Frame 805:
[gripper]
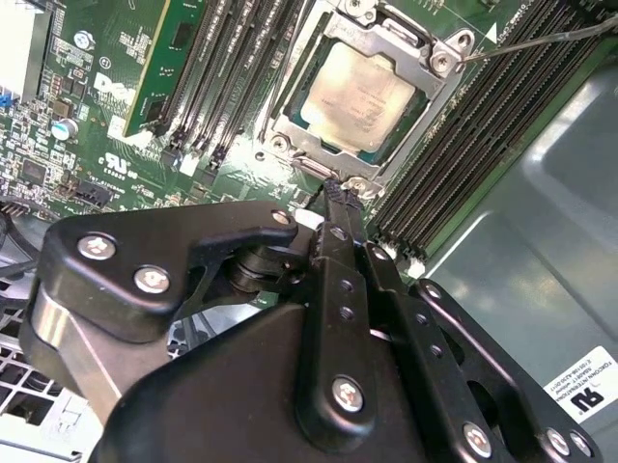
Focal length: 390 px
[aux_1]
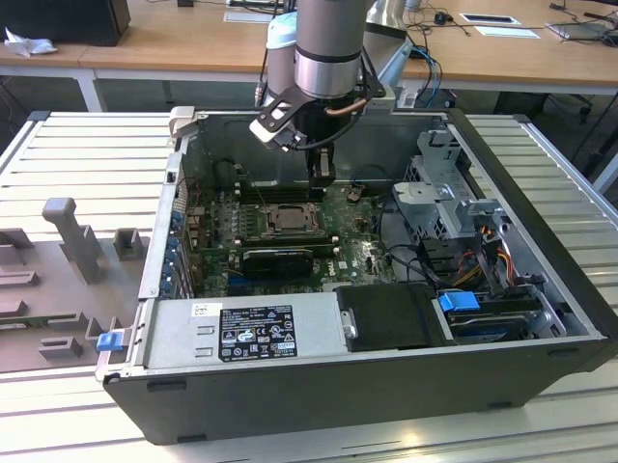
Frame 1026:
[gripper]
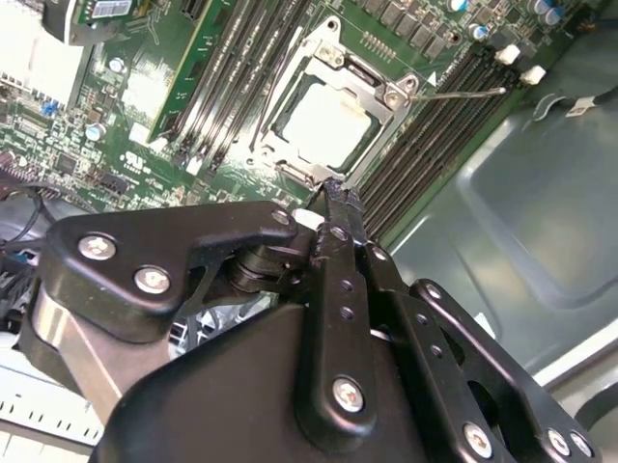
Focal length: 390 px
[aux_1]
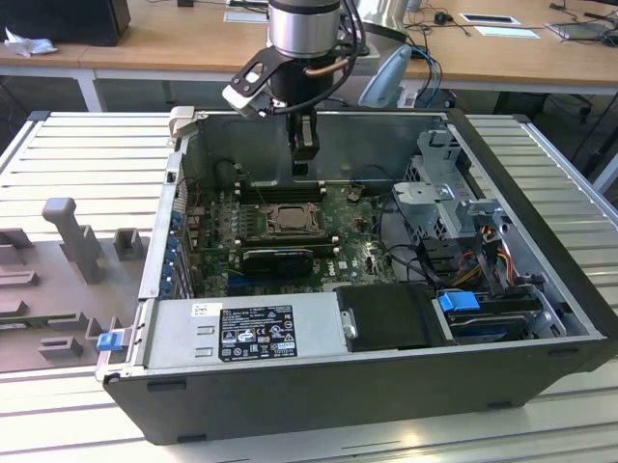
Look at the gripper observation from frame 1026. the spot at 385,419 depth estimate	6.9 cm.
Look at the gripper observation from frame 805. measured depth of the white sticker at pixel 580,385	12.9 cm.
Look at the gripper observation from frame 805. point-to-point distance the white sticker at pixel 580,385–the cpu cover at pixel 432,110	12.8 cm.
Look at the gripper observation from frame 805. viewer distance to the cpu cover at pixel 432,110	18.4 cm.
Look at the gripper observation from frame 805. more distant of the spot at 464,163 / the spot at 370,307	The spot at 464,163.
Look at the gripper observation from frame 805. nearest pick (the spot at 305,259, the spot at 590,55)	The spot at 305,259.
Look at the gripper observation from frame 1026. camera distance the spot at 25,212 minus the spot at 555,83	5.9 cm.
